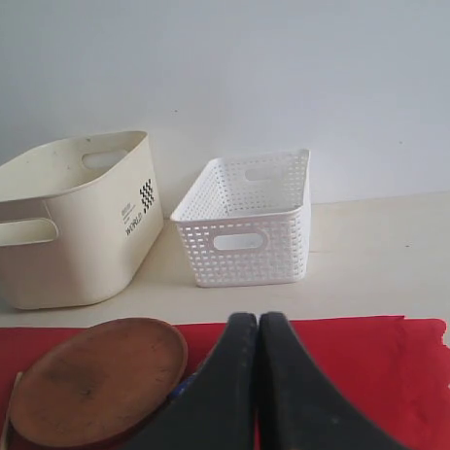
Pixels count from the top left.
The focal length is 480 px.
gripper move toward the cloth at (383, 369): 10.1 cm to the right, 17.0 cm down, 20.7 cm forward
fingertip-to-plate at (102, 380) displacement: 13.0 cm to the left, 20.7 cm down, 24.2 cm forward
